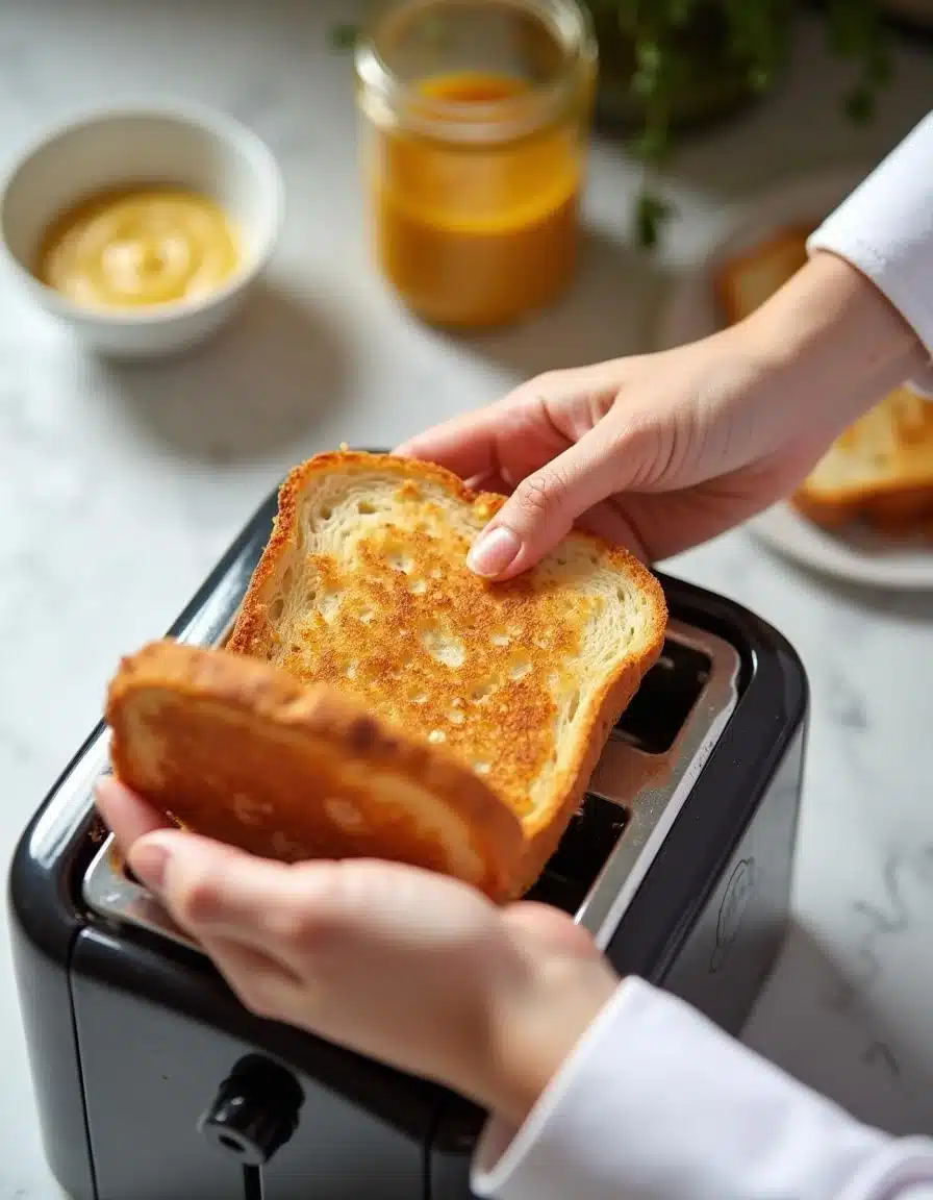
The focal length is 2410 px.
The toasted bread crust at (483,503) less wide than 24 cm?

Yes

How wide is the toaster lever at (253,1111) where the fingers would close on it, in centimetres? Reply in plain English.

2.8 cm wide.

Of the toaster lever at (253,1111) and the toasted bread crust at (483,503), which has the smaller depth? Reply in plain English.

Pretty sure it's the toaster lever.

